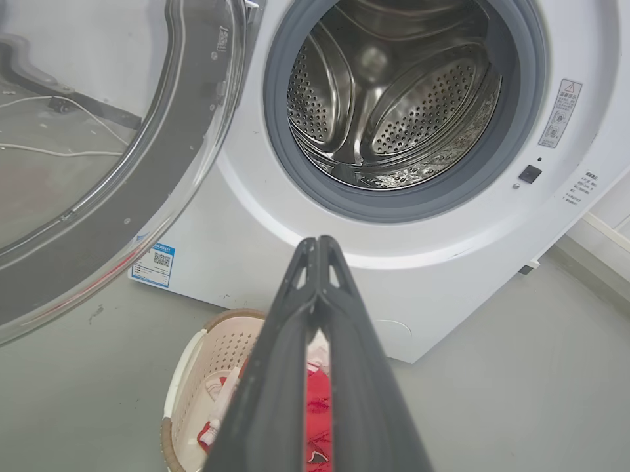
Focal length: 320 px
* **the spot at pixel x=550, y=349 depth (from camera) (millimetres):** 997
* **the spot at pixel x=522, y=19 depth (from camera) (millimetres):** 328
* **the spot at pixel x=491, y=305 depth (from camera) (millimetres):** 1051
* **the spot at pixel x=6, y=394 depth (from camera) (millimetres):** 451
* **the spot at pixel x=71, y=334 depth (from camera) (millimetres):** 541
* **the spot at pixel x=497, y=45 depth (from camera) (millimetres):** 367
